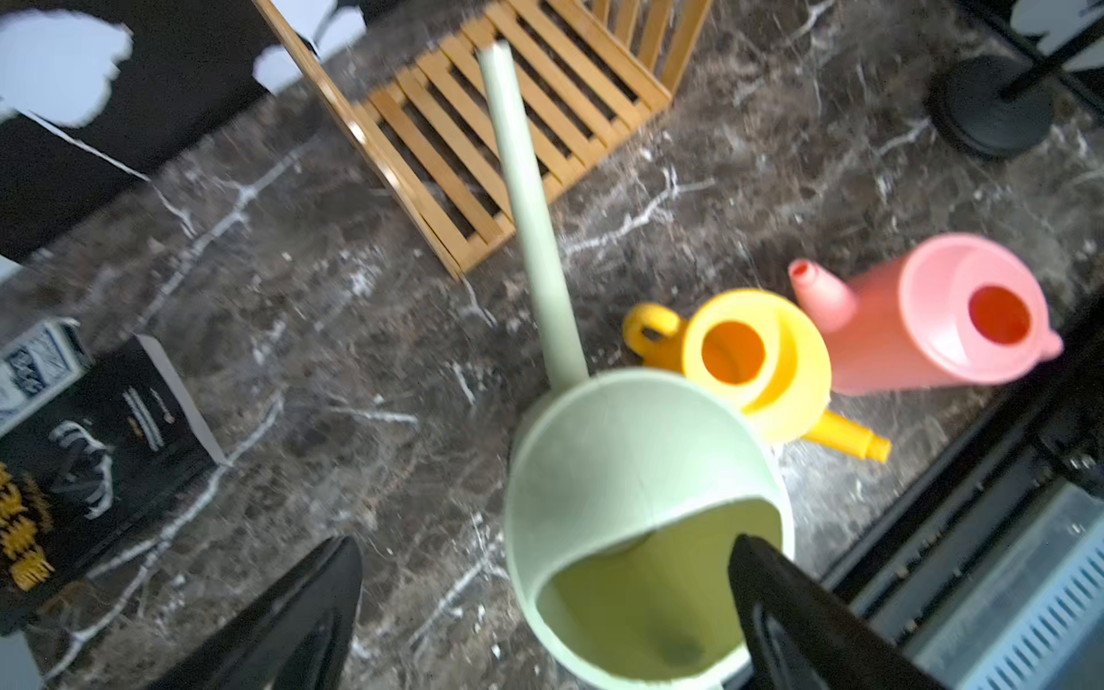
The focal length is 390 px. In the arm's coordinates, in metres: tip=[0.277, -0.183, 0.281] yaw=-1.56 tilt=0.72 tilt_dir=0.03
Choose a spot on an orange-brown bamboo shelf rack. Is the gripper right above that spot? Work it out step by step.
Orange-brown bamboo shelf rack: pixel (595, 84)
Going straight down, the gripper lands at: (545, 513)
Gap right in the picture ≈ 0.054 m
Gap up in the picture ≈ 0.365 m
Picture right, in the arm's axes = (cos(yaw), sin(yaw)) = (cos(-1.56), sin(-1.56)) = (0.011, -1.000)
Picture up, in the arm's axes = (-sin(yaw), cos(yaw)) = (1.000, 0.011)
Move = gap right × picture right + gap up × picture up = 0.054 × (0.011, -1.000) + 0.365 × (1.000, 0.011) = (0.366, -0.050) m
New position = tip + move = (0.277, -0.183) + (0.366, -0.050) = (0.643, -0.233) m
Length of the move = √(0.366² + (-0.050)²) = 0.369 m
Lined up (within 0.02 m)? 0.369 ≥ 0.02, so no
